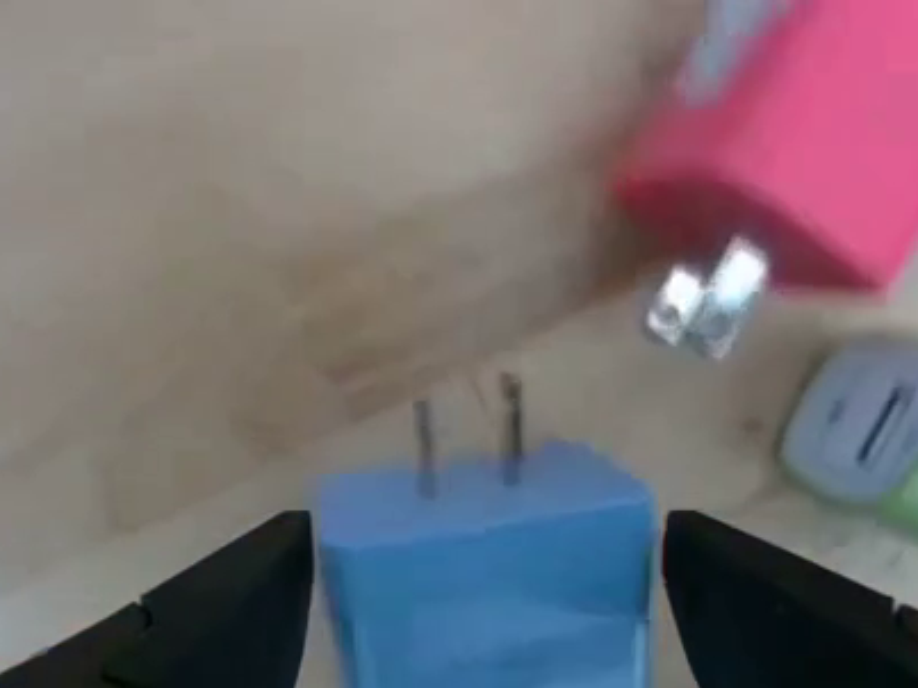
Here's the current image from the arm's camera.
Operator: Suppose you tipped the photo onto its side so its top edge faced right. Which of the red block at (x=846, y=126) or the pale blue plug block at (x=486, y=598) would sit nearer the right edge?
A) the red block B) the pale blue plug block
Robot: A
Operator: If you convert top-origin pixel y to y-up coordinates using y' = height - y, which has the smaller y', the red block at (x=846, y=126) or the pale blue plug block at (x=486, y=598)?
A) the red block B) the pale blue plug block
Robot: B
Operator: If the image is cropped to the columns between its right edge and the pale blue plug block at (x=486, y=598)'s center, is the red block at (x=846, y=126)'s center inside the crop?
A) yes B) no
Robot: A
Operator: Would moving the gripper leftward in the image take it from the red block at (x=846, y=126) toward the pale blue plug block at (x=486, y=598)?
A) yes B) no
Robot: A
